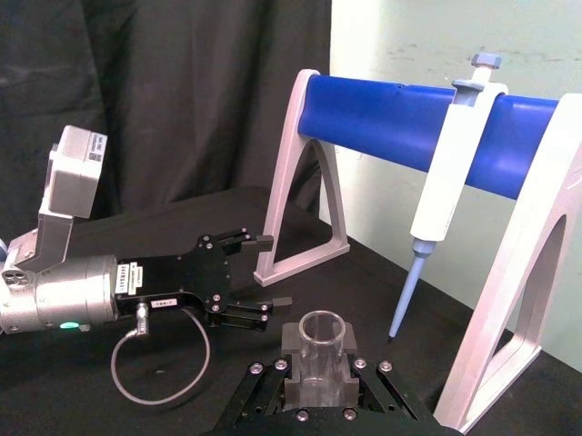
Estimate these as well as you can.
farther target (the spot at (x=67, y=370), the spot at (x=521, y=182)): spot at (x=67, y=370)
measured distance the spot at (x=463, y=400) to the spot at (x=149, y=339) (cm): 33
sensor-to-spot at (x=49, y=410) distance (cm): 33
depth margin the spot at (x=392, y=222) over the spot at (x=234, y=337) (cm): 52
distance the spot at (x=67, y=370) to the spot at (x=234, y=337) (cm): 18
